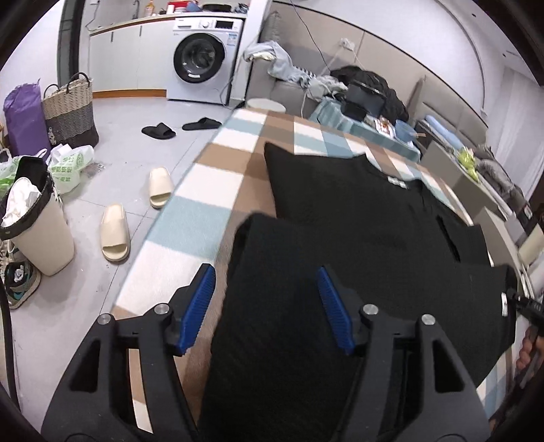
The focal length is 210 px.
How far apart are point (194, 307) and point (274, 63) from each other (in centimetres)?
194.2

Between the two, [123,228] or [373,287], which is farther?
[123,228]

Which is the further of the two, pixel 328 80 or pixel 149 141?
pixel 328 80

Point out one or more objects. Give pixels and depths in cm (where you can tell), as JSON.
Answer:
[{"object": "white washing machine", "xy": [203, 61], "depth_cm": 166.1}, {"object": "plaid-covered counter", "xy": [207, 190], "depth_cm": 26.5}, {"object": "woven basket", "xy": [69, 111]}]

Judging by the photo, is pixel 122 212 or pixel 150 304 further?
pixel 122 212

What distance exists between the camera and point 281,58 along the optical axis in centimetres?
146.2

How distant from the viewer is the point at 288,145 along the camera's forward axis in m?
0.415

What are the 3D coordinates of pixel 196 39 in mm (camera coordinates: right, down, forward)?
(-670, -1717, 1441)

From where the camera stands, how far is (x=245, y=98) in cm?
184.6

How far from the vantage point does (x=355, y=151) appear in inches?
19.39

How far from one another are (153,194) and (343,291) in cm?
97.7

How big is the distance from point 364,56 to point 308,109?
145.7 cm

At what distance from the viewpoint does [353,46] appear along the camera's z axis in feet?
6.094

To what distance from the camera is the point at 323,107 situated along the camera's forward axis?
150.3 centimetres

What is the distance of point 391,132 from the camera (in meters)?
1.170

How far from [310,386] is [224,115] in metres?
2.064

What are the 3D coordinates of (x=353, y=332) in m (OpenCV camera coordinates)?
(0.035, 0.046, 0.067)

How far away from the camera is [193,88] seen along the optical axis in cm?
183.5
